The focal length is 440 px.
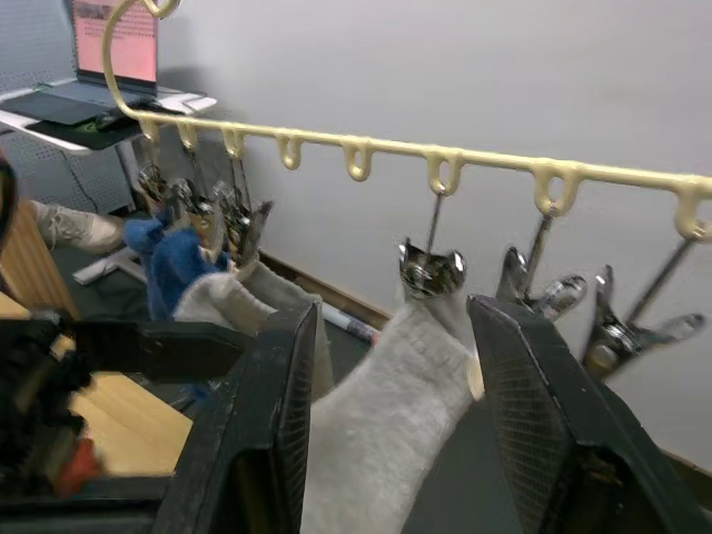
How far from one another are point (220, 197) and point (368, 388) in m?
0.13

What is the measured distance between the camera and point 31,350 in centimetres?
14.0

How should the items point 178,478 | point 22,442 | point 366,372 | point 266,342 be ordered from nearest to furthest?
point 178,478 < point 266,342 < point 22,442 < point 366,372

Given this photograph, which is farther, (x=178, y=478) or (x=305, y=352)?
(x=305, y=352)

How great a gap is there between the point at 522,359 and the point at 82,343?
0.16 meters

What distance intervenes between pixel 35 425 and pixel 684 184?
0.23 m

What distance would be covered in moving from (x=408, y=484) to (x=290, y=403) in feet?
0.40

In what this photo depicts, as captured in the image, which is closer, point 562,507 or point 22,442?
point 562,507

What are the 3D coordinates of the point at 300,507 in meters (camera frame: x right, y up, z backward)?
(-0.009, -0.042, -0.072)

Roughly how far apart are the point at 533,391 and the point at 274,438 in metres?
0.04

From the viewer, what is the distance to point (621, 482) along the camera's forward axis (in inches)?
2.30

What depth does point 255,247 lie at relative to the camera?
235 millimetres

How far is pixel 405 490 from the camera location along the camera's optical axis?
0.547 ft

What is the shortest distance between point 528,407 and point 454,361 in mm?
114

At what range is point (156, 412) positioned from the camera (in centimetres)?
34.8

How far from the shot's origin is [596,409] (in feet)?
0.21

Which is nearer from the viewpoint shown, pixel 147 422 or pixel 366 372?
pixel 366 372

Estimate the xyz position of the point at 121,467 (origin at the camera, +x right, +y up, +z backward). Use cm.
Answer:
(-17.0, -15.0, -31.0)

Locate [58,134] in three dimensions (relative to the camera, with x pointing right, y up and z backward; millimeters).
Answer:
(-639, 274, -920)

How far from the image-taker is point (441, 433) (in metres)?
0.18

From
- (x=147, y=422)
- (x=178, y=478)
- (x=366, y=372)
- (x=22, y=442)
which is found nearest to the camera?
(x=178, y=478)

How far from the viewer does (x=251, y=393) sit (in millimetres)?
68

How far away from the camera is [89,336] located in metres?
0.16
